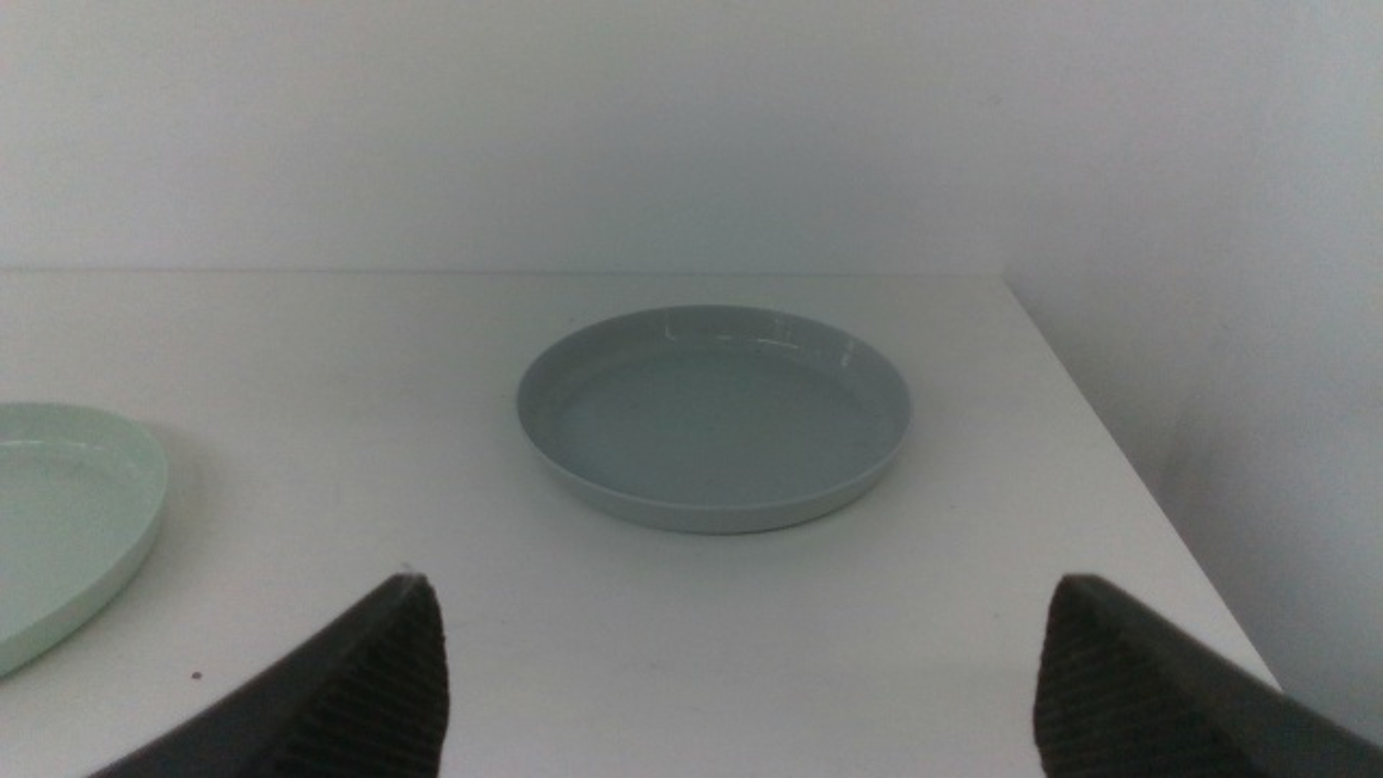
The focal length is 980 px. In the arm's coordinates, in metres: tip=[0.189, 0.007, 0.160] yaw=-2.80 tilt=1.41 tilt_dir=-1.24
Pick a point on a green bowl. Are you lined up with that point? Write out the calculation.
Green bowl: pixel (63, 519)
Where the gripper would land if lowered straight down: below the image
Offset right in the image ≈ -0.255 m
Offset up in the image ≈ 0.230 m
Image right, in the arm's axes = (cos(yaw), sin(yaw)) = (cos(-2.80), sin(-2.80)) = (-0.942, -0.335)
Image up, in the arm's axes = (-sin(yaw), cos(yaw)) = (0.335, -0.942)
Move = offset right × image right + offset up × image up = -0.255 × (-0.942, -0.335) + 0.230 × (0.335, -0.942) = (0.317, -0.131) m
Target = tip + move = (0.189, 0.007) + (0.317, -0.131) = (0.506, -0.124) m
Distance to move = √(0.317² + (-0.131)²) = 0.343 m
Lined up (within 0.02 m)? 0.343 ≥ 0.02, so no
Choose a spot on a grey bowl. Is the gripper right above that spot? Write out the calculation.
Grey bowl: pixel (714, 416)
Where the gripper would land if lowered straight down: below the image
Offset right in the image ≈ 0.009 m
Offset up in the image ≈ 0.325 m
Image right, in the arm's axes = (cos(yaw), sin(yaw)) = (cos(-2.80), sin(-2.80)) = (-0.942, -0.335)
Image up, in the arm's axes = (-sin(yaw), cos(yaw)) = (0.335, -0.942)
Move = offset right × image right + offset up × image up = 0.009 × (-0.942, -0.335) + 0.325 × (0.335, -0.942) = (0.100, -0.309) m
Target = tip + move = (0.189, 0.007) + (0.100, -0.309) = (0.289, -0.302) m
Distance to move = √(0.100² + (-0.309)²) = 0.325 m
Lined up (within 0.02 m)? 0.325 ≥ 0.02, so no
